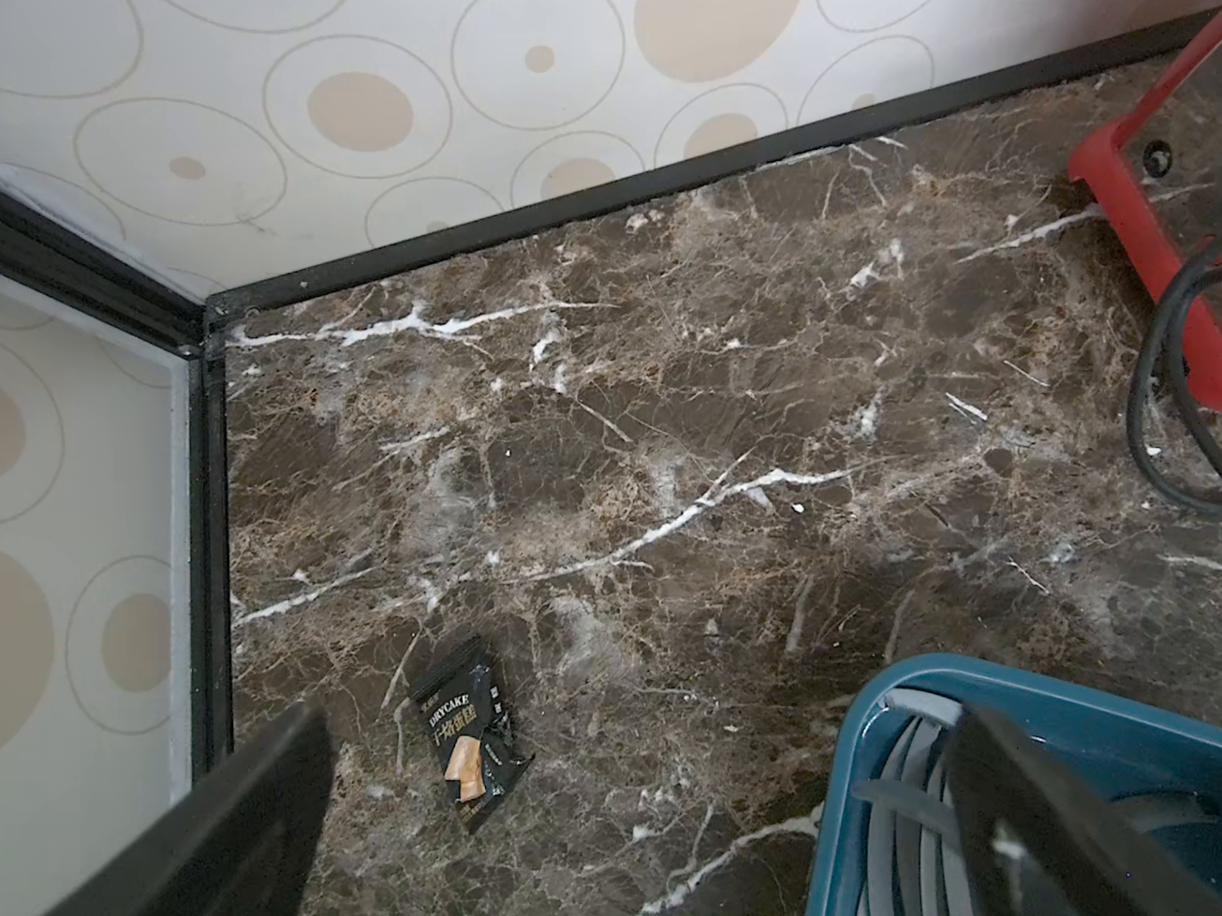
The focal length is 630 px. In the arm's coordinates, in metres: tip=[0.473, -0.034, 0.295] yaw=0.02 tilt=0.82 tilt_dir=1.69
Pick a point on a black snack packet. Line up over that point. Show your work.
Black snack packet: pixel (458, 694)
Spot straight below the gripper: (696, 655)
Offset right in the image ≈ -0.130 m
Offset up in the image ≈ -0.018 m
Image right, in the arm's axes = (cos(yaw), sin(yaw)) = (cos(0.02), sin(0.02)) = (1.000, 0.020)
Image up, in the arm's axes = (-sin(yaw), cos(yaw)) = (-0.020, 1.000)
Move = offset right × image right + offset up × image up = -0.130 × (1.000, 0.020) + (-0.018) × (-0.020, 1.000) = (-0.130, -0.021) m
Target = tip + move = (0.473, -0.034) + (-0.130, -0.021) = (0.343, -0.055) m
Distance to move = √((-0.130)² + (-0.021)²) = 0.132 m
Lined up to begin with (within 0.02 m)? 0.132 ≥ 0.02, so no
